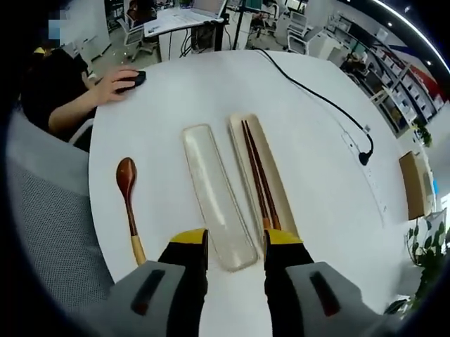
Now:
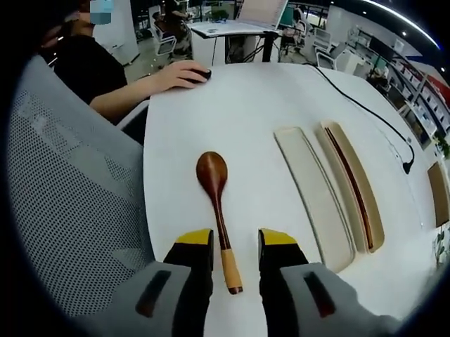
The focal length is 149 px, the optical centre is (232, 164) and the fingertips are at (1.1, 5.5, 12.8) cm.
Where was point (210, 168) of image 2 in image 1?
[122, 172]
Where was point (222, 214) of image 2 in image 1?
[132, 209]
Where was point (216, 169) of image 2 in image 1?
[126, 173]
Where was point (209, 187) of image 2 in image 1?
[122, 187]
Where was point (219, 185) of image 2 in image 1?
[128, 186]
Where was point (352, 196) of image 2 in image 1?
[255, 192]
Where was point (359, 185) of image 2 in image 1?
[270, 179]
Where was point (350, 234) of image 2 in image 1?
[249, 230]
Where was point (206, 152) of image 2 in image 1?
[124, 159]
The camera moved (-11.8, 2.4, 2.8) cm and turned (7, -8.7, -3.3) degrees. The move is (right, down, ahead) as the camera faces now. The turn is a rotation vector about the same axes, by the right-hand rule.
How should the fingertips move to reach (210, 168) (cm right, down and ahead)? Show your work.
In image 1: (122, 172)
Lens distortion: too large to triangulate
Estimated depth ≈ 18.7 cm
Right of the camera = (x - centre x) * depth / focal length = (210 - 232) * 18.7 / 149 = -2.8 cm
Down from the camera = (y - centre y) * depth / focal length = (168 - 164) * 18.7 / 149 = 0.5 cm
From the fingertips = (right, down, depth) - fingertips = (-2.8, 0.5, 18.7) - (1.1, 5.5, 12.8) = (-3.9, -5.0, 5.9) cm
Would closing now pinch that exact spot? no
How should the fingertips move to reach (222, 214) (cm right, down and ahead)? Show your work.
In image 1: (132, 209)
Lens distortion: too large to triangulate
Estimated depth ≈ 16.7 cm
Right of the camera ≈ -1.1 cm
Down from the camera ≈ 5.9 cm
From the fingertips = (right, down, depth) - fingertips = (-1.1, 5.9, 16.7) - (1.1, 5.5, 12.8) = (-2.2, 0.4, 3.9) cm
Would closing now pinch that exact spot? no
